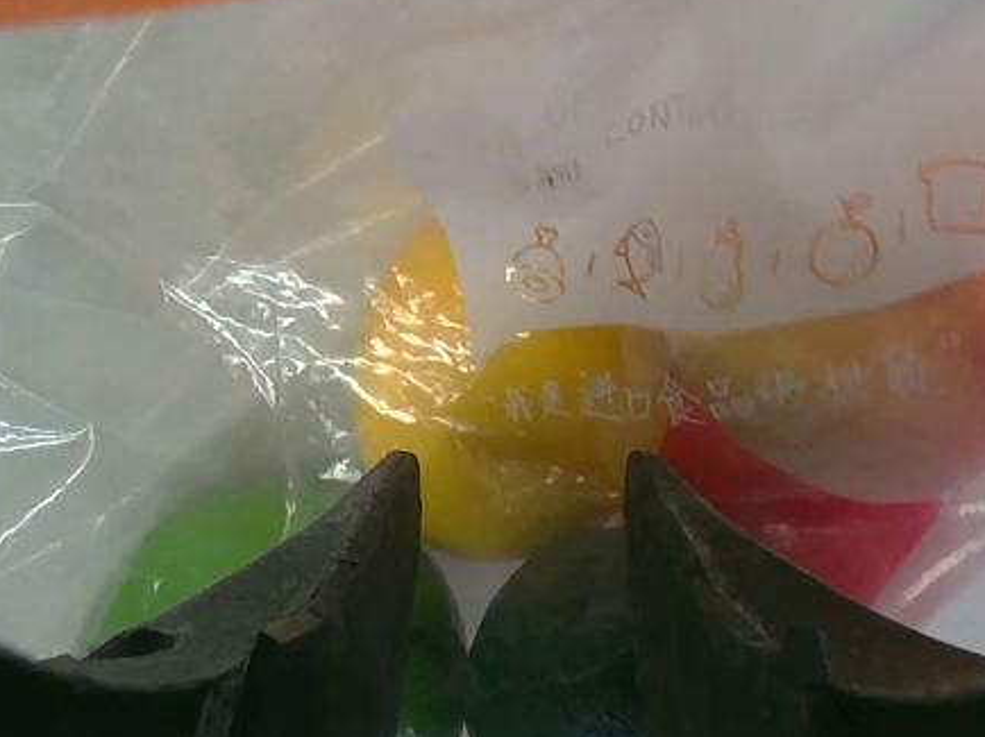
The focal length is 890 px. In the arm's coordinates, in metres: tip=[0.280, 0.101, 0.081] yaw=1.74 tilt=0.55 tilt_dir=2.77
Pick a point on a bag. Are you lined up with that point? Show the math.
Bag: pixel (253, 232)
Spot straight below the gripper: (511, 455)
Gap right in the image ≈ -0.037 m
Gap up in the image ≈ 0.025 m
Image right, in the arm's axes = (cos(yaw), sin(yaw)) = (cos(1.74), sin(1.74)) = (-0.168, 0.986)
Image up, in the arm's axes = (-sin(yaw), cos(yaw)) = (-0.986, -0.168)
Move = gap right × image right + gap up × image up = -0.037 × (-0.168, 0.986) + 0.025 × (-0.986, -0.168) = (-0.018, -0.041) m
Goal = tip + move = (0.280, 0.101) + (-0.018, -0.041) = (0.262, 0.060) m
Length of the move = √((-0.018)² + (-0.041)²) = 0.045 m
Lined up (within 0.02 m)? 0.045 ≥ 0.02, so no
